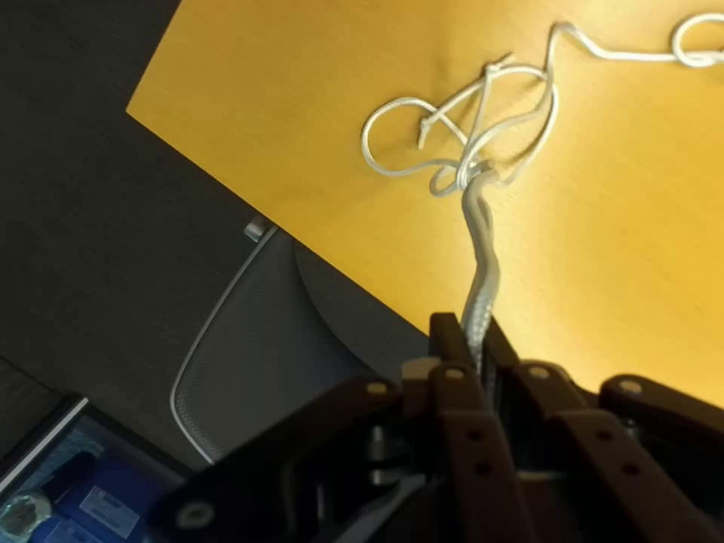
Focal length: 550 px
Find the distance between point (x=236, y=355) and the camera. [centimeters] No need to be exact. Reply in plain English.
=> The depth of point (x=236, y=355) is 56 cm.
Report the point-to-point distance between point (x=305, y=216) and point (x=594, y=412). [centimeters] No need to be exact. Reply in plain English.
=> The actual distance between point (x=305, y=216) and point (x=594, y=412) is close to 53 cm.
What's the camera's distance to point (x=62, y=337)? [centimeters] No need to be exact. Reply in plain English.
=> From the viewpoint of this photo, point (x=62, y=337) is 210 cm away.
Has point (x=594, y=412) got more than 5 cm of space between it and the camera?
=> Yes
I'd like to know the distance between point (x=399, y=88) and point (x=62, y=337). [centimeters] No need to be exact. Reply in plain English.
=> The distance separating point (x=399, y=88) and point (x=62, y=337) is roughly 200 cm.
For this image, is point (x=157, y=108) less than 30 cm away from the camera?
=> No
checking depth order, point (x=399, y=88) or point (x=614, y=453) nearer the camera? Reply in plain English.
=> Of point (x=614, y=453) and point (x=399, y=88), the one nearer the lens is point (x=614, y=453).
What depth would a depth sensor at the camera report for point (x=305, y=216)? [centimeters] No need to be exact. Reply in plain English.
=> Looking through the camera, point (x=305, y=216) is about 61 cm away.
